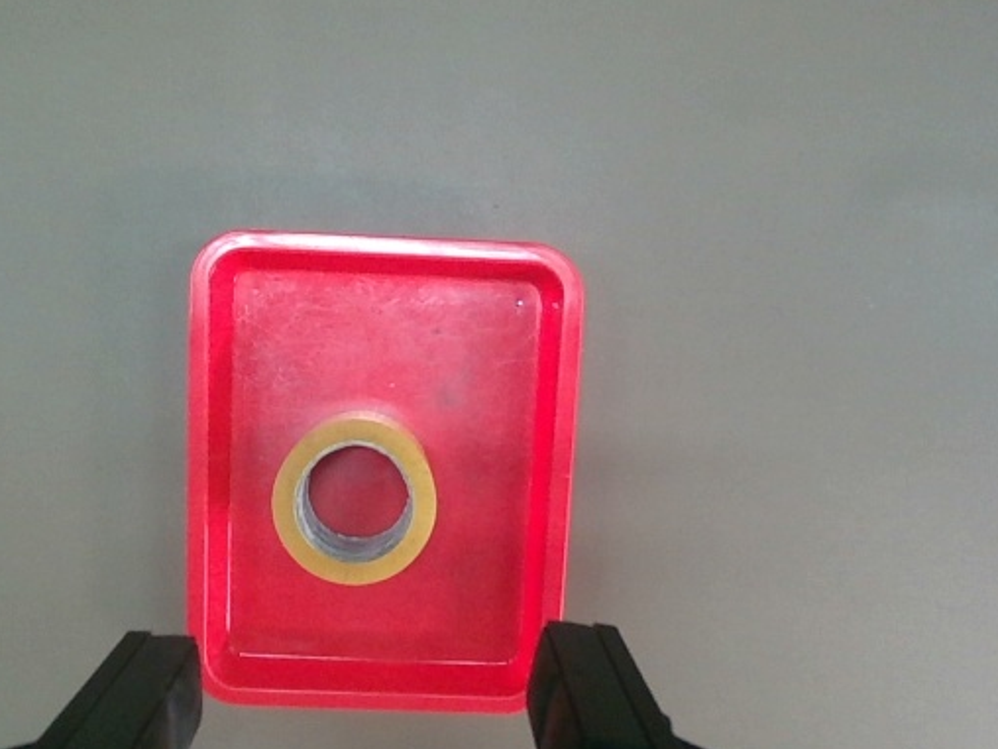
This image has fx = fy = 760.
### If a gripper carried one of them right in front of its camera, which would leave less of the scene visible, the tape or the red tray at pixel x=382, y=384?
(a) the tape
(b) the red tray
b

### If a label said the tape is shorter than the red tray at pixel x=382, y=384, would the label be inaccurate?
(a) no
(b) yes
a

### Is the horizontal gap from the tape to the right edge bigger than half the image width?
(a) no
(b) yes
b

